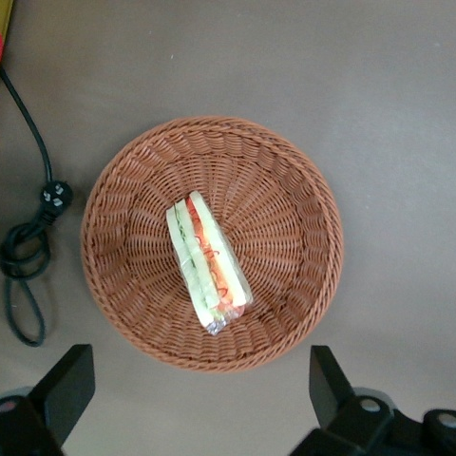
After going 20cm forward, am I still short of the basket weave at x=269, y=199? Answer: Yes.
right shift needed to reach the basket weave? Answer: Yes.
Using the camera on the wrist, should the hand be nudged up or down to point right at the basket weave? Tell me briefly. Answer: Camera frame says up.
